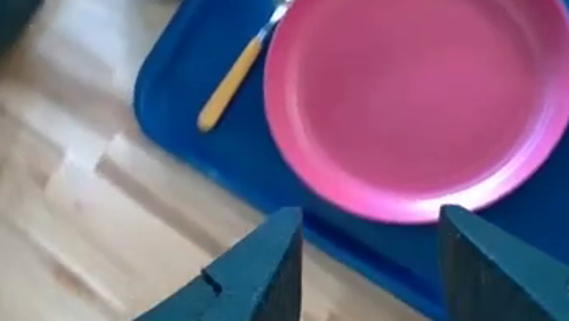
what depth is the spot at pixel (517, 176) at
Maybe 14.9 inches.
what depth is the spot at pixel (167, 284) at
Maybe 19.4 inches.
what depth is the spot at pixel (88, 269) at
Maybe 20.6 inches.
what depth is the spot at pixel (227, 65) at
Maybe 20.6 inches.
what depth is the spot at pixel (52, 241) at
Maybe 21.5 inches.
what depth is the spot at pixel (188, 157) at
Maybe 19.4 inches.
